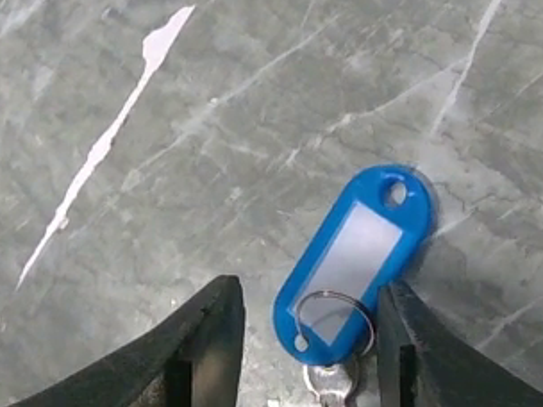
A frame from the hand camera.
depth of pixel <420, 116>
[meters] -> 0.154
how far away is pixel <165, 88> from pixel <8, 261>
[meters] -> 0.078
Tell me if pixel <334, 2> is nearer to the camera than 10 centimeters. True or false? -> False
